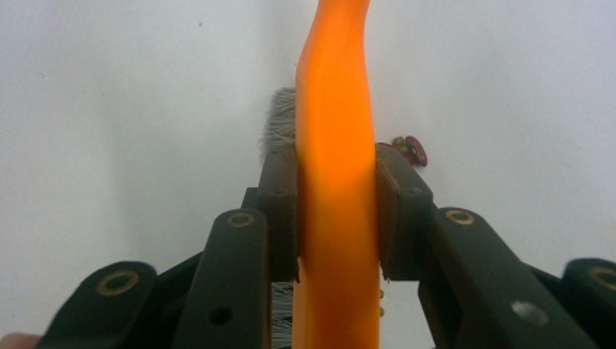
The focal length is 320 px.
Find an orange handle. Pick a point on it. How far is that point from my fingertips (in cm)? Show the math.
Where the fingertips would meet: at (332, 192), depth ~ 11.2 cm
Orange handle: at (336, 288), depth ~ 8.4 cm
Forward = object depth - fingertip depth = 8.4 - 11.2 = -2.8 cm
Right of the fingertips ~ -0.1 cm
Down from the fingertips ~ 2.4 cm
Total distance = sqrt(forward**2 + right**2 + down**2) = sqrt((-2.8)**2 + (-0.1)**2 + 2.4**2) = 3.7 cm
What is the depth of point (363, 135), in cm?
8.8
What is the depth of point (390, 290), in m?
0.145
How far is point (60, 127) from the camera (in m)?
0.158
